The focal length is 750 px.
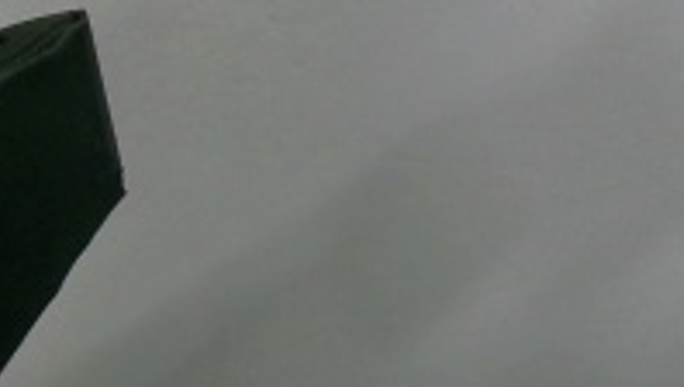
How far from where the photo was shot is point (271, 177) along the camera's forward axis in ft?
0.483

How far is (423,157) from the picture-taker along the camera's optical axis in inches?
5.71

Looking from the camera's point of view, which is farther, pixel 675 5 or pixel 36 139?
pixel 675 5

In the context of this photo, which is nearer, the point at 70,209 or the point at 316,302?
the point at 70,209

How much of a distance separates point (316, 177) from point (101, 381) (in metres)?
0.052

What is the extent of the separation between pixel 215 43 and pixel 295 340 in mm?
60

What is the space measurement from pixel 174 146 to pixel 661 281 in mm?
96

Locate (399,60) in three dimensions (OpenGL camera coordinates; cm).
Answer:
(1.2, 2.7, -14.9)

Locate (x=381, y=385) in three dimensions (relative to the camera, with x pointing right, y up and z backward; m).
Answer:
(0.008, -0.034, -0.138)

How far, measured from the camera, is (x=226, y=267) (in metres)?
0.145

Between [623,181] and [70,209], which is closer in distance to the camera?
[70,209]

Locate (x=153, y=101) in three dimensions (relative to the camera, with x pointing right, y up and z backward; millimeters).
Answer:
(-36, 18, -153)

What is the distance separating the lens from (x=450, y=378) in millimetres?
137

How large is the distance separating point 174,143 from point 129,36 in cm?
2.5

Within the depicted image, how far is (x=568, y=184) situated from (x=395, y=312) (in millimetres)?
41

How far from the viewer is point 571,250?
13.9 cm

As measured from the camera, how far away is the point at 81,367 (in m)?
0.144

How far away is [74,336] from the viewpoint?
14.6 cm

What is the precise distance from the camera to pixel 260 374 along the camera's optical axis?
14.1 cm

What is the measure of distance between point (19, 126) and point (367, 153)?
0.261 ft

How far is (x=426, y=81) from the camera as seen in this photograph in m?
0.148
